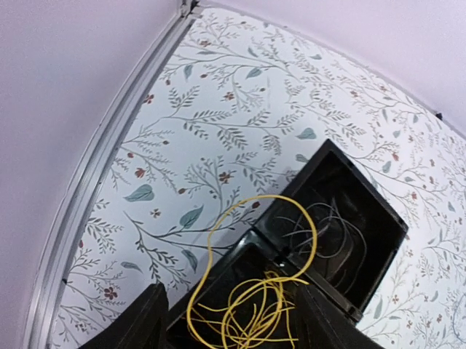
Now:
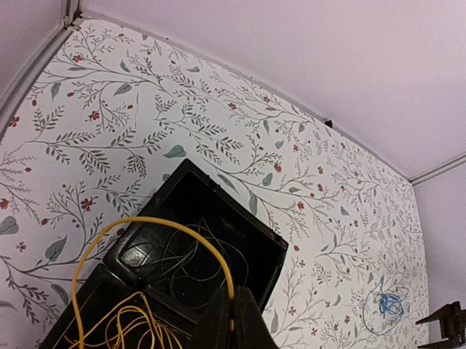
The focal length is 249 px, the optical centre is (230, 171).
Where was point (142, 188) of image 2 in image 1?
[277, 166]
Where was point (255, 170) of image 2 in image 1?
[376, 157]
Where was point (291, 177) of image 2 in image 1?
[407, 166]
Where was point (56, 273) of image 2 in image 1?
[188, 240]
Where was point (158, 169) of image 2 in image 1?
[291, 149]
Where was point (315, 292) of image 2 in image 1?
[417, 284]
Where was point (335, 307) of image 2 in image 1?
[431, 303]
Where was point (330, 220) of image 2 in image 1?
[438, 214]
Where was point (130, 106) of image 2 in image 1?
[262, 89]
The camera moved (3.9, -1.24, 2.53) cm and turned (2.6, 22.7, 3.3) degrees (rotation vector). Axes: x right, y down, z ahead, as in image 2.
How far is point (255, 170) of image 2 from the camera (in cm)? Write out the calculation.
In image 1: (376, 157)
Lens distortion: too large to triangulate
Depth by eye ≈ 37.7 cm
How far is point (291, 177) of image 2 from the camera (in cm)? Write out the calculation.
In image 1: (407, 166)
Lens distortion: too large to triangulate
Depth by eye ≈ 41.4 cm
